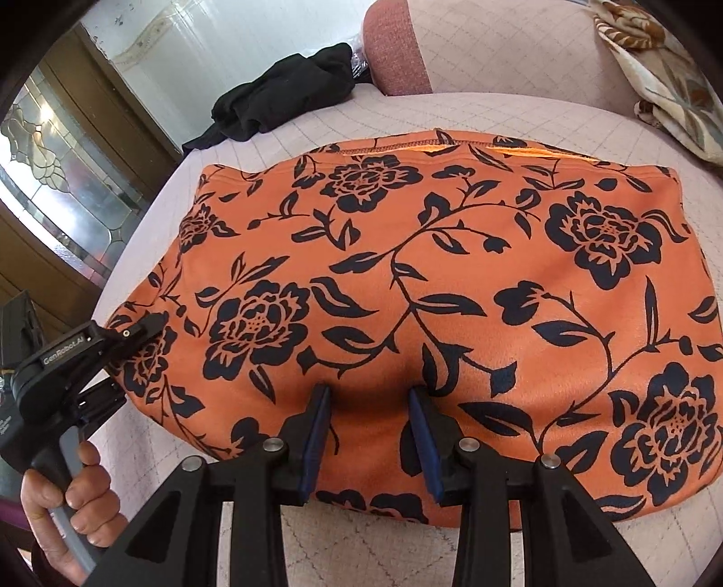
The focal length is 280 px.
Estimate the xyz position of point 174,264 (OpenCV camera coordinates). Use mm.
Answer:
(-178, -47, 211)

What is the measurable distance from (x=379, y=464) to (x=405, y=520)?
2.9 cm

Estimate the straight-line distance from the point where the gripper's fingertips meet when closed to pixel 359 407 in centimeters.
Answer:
1.5

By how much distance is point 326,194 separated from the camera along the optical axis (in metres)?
0.19

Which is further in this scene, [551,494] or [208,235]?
[208,235]

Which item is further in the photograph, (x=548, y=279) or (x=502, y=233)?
(x=502, y=233)

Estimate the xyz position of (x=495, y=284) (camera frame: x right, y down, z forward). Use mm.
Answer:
(59, -14, 116)

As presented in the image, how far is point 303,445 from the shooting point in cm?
7.9

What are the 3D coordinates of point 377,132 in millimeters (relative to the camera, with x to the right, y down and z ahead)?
(13, -210, 270)

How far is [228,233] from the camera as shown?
0.626ft

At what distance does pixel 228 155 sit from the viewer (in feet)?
1.23

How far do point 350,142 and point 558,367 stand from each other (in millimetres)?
237

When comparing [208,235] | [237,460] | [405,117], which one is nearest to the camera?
[237,460]

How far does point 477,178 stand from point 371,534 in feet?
0.68

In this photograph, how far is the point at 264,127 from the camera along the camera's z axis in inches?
13.76

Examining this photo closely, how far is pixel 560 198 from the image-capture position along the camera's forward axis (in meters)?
0.13

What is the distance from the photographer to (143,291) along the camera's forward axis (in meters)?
0.20

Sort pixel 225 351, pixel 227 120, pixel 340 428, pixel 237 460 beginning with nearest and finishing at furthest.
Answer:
pixel 237 460
pixel 340 428
pixel 225 351
pixel 227 120

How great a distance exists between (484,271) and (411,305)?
3.8cm

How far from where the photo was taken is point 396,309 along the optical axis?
12.7 centimetres

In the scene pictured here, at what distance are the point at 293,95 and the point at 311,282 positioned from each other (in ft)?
1.21

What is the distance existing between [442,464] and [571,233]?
0.432ft

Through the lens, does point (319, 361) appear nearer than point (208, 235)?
Yes

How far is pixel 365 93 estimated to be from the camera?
0.36m

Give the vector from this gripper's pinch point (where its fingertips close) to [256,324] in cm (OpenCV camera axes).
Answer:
(-6.3, -3.1, 2.0)

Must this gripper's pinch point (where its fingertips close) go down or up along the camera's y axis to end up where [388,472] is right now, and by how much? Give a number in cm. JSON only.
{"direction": "down", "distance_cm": 2.8}

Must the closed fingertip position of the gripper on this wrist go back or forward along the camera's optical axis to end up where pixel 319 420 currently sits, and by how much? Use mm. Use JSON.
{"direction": "back", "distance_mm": 34}
